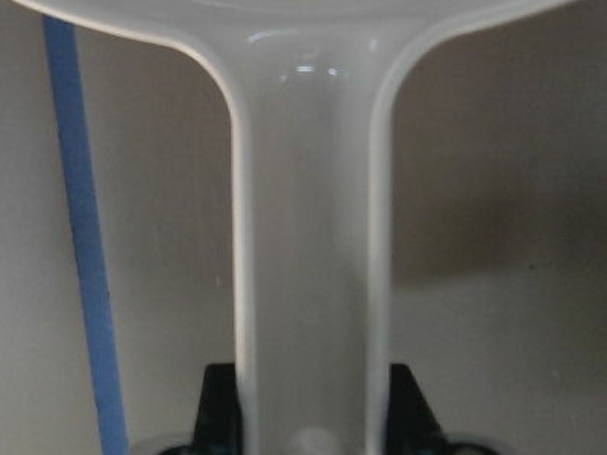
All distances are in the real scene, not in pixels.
(1) The point at (120, 298) from the point at (73, 261), distance?
Solution: distance from the point at (120, 298) to the point at (73, 261) is roughly 1.9 cm
(2) At what distance from the camera does the point at (141, 12) appear?
Solution: The point at (141, 12) appears at a camera distance of 15.3 cm.
(3) Checking: how far is the point at (500, 90) from the point at (603, 79)?
Solution: The estimated distance from the point at (603, 79) to the point at (500, 90) is 2.7 cm.
(4) So how far away from us is the point at (246, 423) in this picture?
Solution: The scene depth at the point at (246, 423) is 14.5 cm.
